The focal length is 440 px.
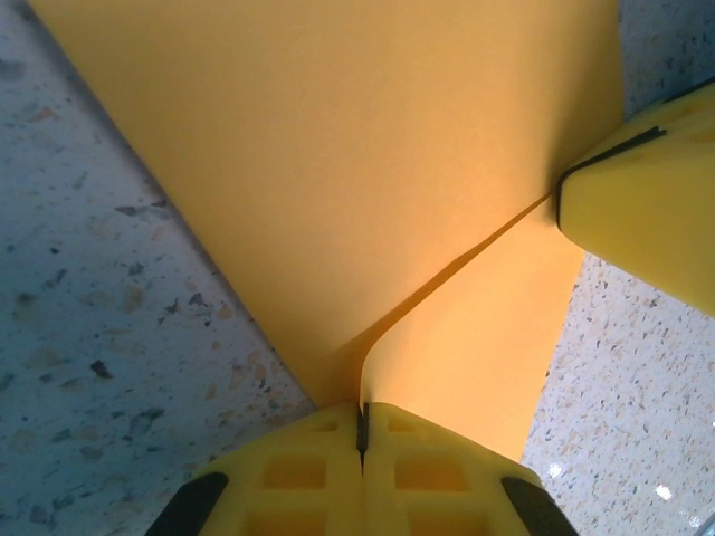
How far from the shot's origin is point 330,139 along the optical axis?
0.074 meters

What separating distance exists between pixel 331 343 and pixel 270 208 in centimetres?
2.9

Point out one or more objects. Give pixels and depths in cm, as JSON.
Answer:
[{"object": "orange paper", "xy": [335, 168], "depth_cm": 7.6}]

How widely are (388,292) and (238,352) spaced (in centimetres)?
3.1

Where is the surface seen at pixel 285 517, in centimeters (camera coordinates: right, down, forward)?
(-1.0, 3.3, 5.7)

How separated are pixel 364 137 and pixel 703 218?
2.39 inches

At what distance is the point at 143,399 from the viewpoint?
7.2cm

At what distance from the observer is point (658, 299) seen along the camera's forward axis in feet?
0.460

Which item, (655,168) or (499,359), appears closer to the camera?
(655,168)

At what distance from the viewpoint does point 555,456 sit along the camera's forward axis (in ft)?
0.451

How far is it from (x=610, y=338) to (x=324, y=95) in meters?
0.115

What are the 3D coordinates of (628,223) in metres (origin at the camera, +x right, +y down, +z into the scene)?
(0.054, -0.009, 0.086)

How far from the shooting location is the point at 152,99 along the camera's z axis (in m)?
0.061

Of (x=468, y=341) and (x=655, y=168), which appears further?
(x=468, y=341)

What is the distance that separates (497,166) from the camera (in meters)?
0.092

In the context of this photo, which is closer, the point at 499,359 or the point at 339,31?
the point at 339,31

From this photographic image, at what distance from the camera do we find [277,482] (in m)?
0.071

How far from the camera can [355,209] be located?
0.080 m
